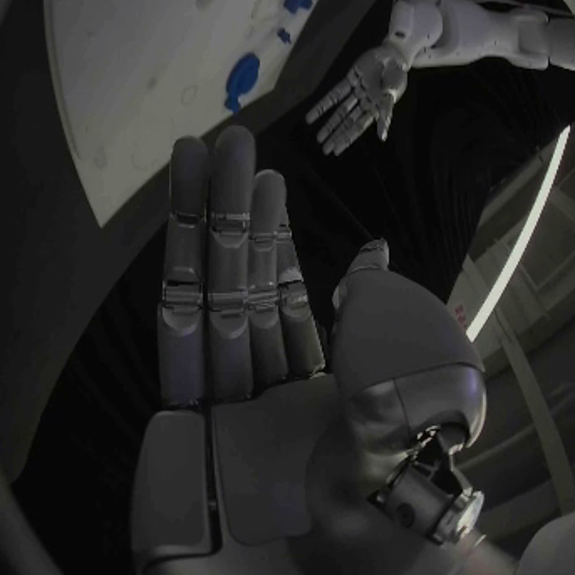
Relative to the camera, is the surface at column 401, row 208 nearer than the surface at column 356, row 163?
no
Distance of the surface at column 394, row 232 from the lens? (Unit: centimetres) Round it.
It's 102 cm away.
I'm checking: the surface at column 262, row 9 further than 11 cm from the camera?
yes
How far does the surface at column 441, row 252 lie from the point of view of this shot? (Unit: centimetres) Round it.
The camera is 116 cm from the surface at column 441, row 252.
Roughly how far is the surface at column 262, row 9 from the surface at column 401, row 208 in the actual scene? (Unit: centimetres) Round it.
Straight line: 100 cm.
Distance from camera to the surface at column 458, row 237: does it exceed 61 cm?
yes
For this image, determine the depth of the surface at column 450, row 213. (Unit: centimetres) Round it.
That's 106 cm.
